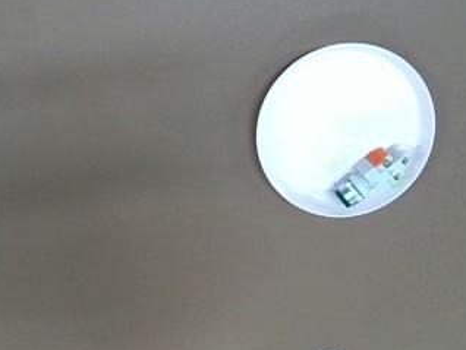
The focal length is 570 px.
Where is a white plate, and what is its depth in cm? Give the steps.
Location: (349, 98)
Endpoints: (257, 129), (434, 129)
Size in the image = 434 − 257 = 177 px
True size ≈ 18.5 cm
Distance = focal length × true size / size in the image = 570 × 18.5 / 177 = 59.6 cm
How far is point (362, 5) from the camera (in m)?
0.567
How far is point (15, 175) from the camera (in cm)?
61.6
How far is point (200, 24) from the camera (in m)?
0.572
